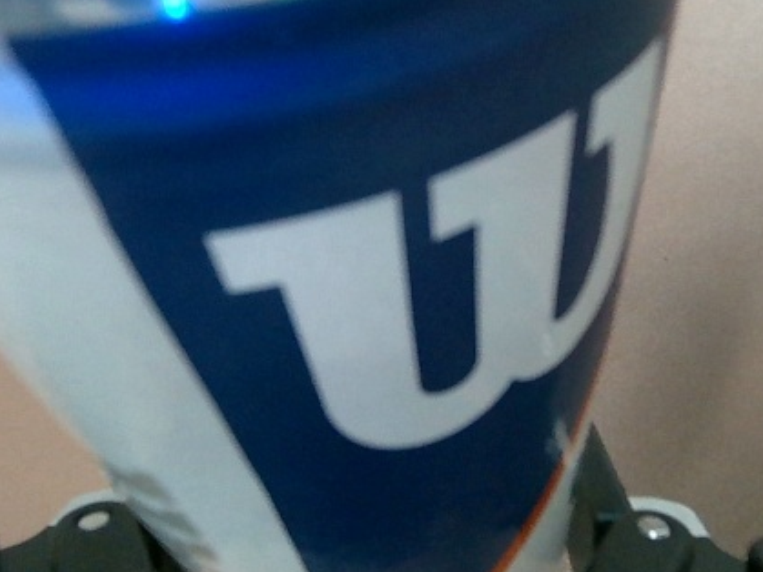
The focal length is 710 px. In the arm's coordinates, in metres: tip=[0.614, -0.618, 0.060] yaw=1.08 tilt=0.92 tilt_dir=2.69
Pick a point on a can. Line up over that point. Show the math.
Can: at (363, 184)
Going straight down, the gripper lands at: (394, 477)
Offset right in the picture ~ 0.011 m (measured in the arm's xy plane; from this camera angle, the point appears left of the landing spot)
Offset up in the picture ~ -0.031 m (measured in the arm's xy plane; from this camera angle, the point appears above the landing spot)
Picture right, in the arm's axes = (cos(yaw), sin(yaw)) = (cos(1.08), sin(1.08)) = (0.471, 0.882)
Picture up, in the arm's axes = (-sin(yaw), cos(yaw)) = (-0.882, 0.471)
Move = offset right * picture right + offset up * picture up = 0.011 * (0.471, 0.882) + (-0.031) * (-0.882, 0.471) = (0.033, -0.005) m
New position = tip + move = (0.614, -0.618) + (0.033, -0.005) = (0.647, -0.623) m
Length of the move = sqrt(0.033**2 + (-0.005)**2) = 0.033 m
Lined up to begin with (within 0.02 m)? 0.033 >= 0.02, so no
